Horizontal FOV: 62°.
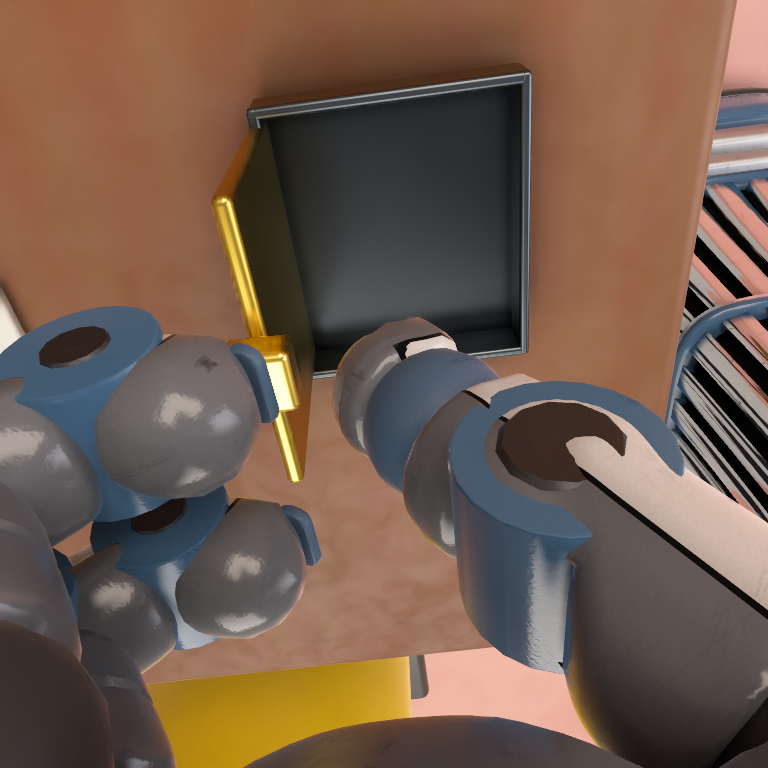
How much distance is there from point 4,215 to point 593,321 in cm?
29.7

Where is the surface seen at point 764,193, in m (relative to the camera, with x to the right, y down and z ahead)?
(0.510, -0.255, 0.858)

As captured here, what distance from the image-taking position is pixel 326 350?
341 mm

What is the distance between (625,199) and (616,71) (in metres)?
0.06

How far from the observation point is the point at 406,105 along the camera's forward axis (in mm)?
274

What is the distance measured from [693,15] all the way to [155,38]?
22.1 centimetres

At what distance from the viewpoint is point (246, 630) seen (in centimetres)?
9.5

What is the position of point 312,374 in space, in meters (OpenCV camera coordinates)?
(-0.035, -0.005, 0.313)

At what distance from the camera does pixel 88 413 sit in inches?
2.97

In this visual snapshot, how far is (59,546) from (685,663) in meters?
0.45

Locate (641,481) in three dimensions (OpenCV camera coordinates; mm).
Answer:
(27, 10, 67)

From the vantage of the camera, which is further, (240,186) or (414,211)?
(414,211)

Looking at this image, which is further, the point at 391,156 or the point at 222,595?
the point at 391,156

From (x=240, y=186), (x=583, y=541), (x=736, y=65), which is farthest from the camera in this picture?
(x=736, y=65)

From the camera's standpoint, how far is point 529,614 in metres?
0.07

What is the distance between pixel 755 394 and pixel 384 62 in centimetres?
54.7

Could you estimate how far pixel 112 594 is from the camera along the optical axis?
90 millimetres

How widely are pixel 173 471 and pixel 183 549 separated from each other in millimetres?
22

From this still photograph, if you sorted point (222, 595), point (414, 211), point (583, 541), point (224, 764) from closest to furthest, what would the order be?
point (583, 541)
point (222, 595)
point (414, 211)
point (224, 764)

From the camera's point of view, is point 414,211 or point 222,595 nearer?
point 222,595

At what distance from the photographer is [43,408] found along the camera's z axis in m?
0.07

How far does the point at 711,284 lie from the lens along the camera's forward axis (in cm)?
75.1

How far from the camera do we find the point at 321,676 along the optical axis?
77.1 cm
